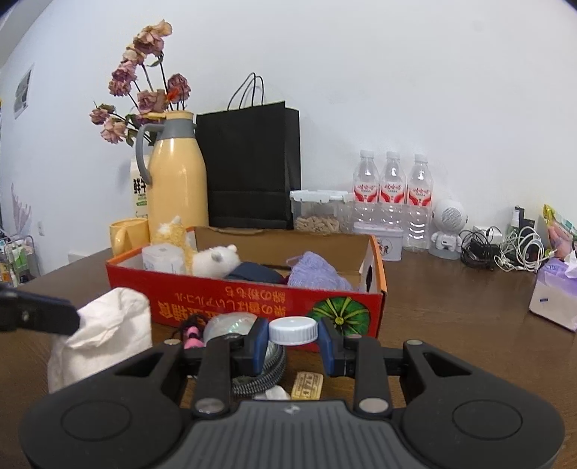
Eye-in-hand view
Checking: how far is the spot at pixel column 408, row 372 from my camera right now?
Around 0.08 metres.
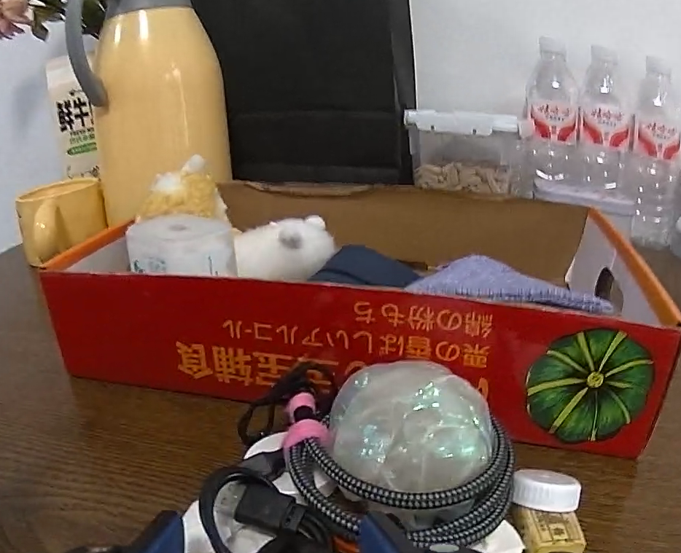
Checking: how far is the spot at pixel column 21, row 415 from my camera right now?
Around 0.26 metres.
